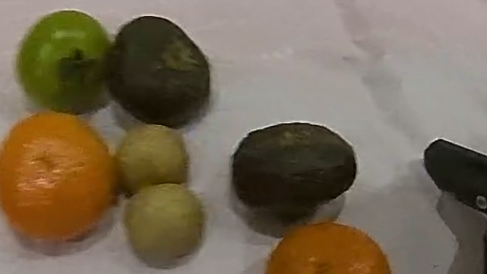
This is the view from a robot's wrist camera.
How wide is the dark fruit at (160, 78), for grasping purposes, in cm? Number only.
4.2
